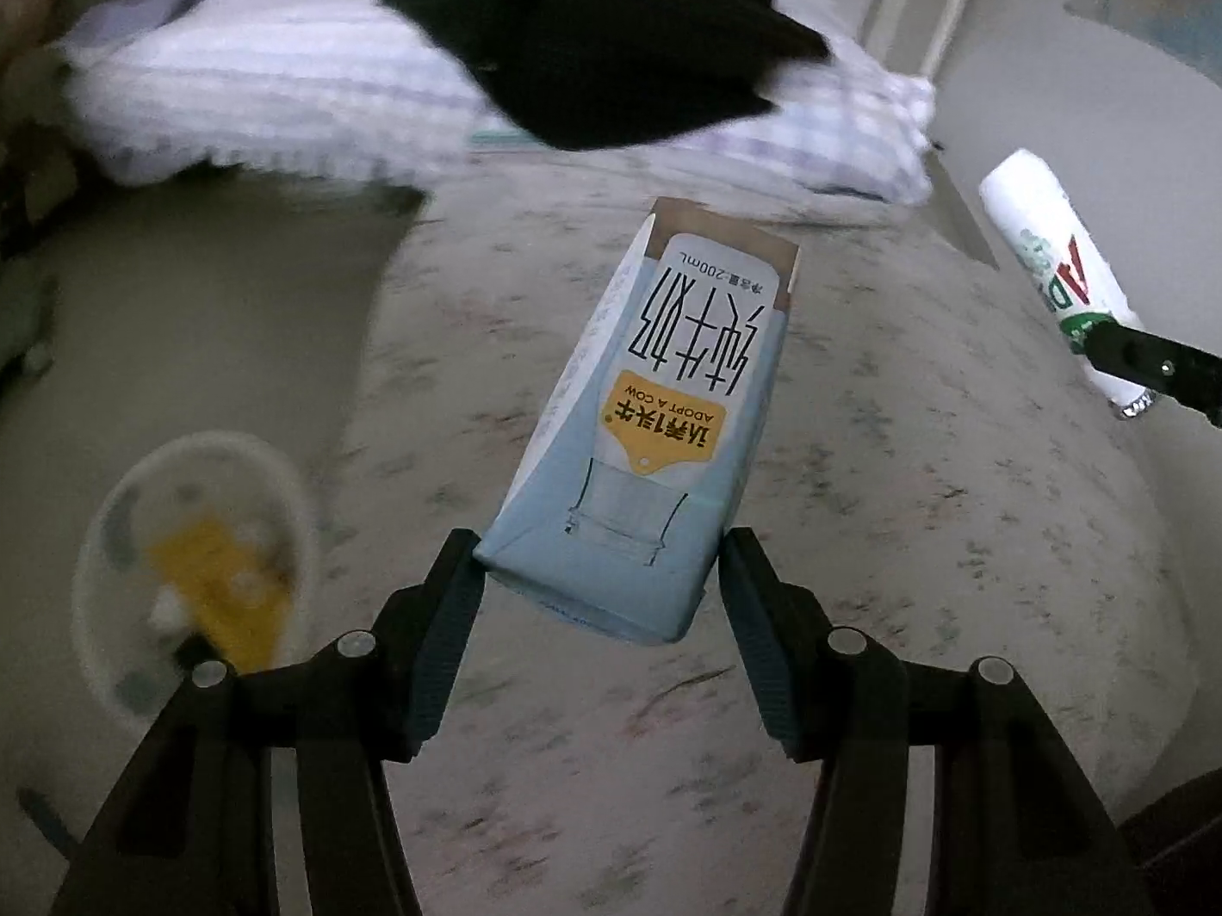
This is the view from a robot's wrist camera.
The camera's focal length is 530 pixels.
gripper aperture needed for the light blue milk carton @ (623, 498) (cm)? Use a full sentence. To grasp the light blue milk carton @ (623, 498), the gripper must open about 4.9 centimetres.
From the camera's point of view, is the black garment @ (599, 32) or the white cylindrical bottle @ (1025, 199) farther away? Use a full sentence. Between the white cylindrical bottle @ (1025, 199) and the black garment @ (599, 32), the object deeper in the scene is the black garment.
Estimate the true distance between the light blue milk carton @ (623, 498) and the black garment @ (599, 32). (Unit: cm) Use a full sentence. The distance of the light blue milk carton @ (623, 498) from the black garment @ (599, 32) is about 44.2 centimetres.
